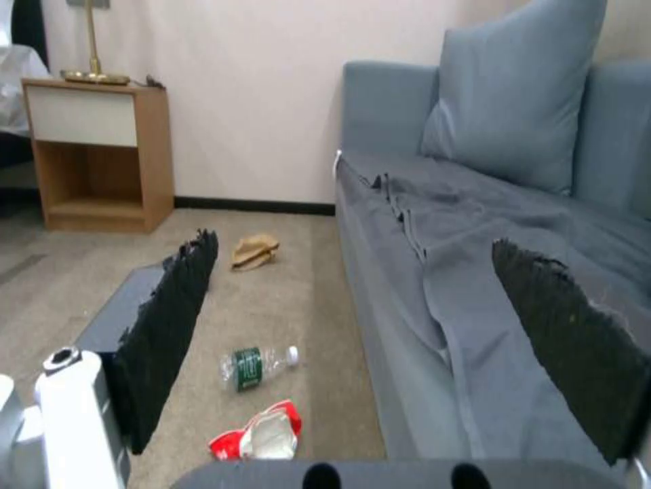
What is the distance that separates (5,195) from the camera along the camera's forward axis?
159.2 centimetres

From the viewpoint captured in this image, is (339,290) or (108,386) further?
(339,290)

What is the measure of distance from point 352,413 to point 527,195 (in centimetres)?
62.3

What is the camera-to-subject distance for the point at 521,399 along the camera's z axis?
276 millimetres

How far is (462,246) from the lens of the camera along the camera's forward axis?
517 mm

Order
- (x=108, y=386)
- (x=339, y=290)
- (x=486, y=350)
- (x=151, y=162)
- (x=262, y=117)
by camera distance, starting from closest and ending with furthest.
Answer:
(x=108, y=386) < (x=486, y=350) < (x=339, y=290) < (x=151, y=162) < (x=262, y=117)

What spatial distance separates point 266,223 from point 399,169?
2.614 ft

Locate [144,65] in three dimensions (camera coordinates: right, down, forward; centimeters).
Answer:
(-86.2, -64.4, 155.1)

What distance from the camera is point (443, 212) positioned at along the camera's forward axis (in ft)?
2.202

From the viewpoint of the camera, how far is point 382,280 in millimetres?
518

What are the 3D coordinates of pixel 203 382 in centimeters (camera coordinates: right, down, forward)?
(-28.3, 23.3, 76.1)

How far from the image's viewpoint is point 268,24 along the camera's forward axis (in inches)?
60.74

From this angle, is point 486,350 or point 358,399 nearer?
point 486,350

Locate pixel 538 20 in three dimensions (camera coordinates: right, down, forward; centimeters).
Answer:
(63.6, -51.0, 98.5)

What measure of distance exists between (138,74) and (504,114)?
157.5 centimetres

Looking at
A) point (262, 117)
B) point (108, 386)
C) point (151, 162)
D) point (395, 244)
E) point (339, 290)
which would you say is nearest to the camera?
point (108, 386)

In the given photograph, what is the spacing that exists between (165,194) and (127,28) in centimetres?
58.9

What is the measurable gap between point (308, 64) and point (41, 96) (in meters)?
1.071

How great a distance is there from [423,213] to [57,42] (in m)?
1.774

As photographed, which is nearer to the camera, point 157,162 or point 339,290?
point 339,290

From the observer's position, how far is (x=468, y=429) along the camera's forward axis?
272mm

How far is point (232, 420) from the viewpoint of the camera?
682 mm

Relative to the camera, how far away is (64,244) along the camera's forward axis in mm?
1249
